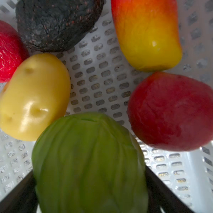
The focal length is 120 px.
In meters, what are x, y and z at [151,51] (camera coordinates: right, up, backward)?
(0.032, 0.038, -0.090)

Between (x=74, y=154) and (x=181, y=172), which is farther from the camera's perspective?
(x=181, y=172)

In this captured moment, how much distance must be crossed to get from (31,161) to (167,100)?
0.091m

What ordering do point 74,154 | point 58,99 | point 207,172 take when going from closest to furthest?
point 74,154, point 58,99, point 207,172

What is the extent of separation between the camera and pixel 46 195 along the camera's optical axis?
58 millimetres

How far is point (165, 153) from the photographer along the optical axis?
14.6 centimetres

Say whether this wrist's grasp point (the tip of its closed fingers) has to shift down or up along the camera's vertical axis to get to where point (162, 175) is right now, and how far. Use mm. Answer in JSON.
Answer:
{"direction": "down", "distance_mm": 27}

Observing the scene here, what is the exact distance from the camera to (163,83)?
8.4cm

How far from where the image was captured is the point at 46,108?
104 mm

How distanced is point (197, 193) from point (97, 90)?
15.4cm

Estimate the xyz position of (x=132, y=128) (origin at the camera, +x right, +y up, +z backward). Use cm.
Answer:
(2.1, -1.7, -10.3)

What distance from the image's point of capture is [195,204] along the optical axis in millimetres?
152

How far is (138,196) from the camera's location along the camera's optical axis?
67 millimetres

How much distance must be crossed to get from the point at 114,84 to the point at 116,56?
2.8cm

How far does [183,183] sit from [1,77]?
22.6 cm

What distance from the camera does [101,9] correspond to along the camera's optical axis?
104 millimetres

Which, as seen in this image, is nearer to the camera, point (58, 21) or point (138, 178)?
point (138, 178)

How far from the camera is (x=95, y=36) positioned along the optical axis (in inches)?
5.16

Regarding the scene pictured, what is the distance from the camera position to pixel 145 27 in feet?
0.277

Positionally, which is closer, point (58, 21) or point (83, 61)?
point (58, 21)

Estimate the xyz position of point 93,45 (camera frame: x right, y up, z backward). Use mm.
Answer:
(-16, 65, -133)

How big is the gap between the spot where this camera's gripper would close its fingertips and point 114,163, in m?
0.040

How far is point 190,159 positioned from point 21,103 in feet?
0.584

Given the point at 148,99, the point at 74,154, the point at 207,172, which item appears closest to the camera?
the point at 74,154

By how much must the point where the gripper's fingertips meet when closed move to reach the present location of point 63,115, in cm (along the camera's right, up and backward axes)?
(-3.2, 3.9, -2.6)

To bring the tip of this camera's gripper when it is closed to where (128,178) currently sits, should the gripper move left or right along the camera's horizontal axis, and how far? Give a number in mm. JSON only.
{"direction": "right", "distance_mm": 25}
